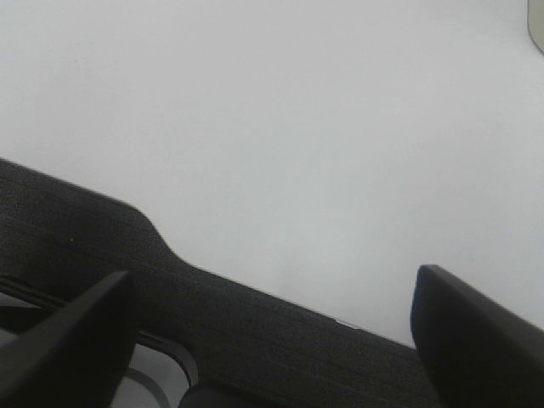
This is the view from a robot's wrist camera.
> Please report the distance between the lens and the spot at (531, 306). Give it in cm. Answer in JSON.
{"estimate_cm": 29.8}
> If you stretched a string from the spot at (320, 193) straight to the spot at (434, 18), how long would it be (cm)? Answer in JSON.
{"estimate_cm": 17.3}
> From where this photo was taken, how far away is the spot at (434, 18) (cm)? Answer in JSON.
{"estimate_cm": 34.3}
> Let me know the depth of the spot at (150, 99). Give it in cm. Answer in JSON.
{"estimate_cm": 31.4}
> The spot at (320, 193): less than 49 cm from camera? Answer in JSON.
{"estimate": true}
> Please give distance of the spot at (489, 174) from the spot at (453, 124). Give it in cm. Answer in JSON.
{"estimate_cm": 4.5}
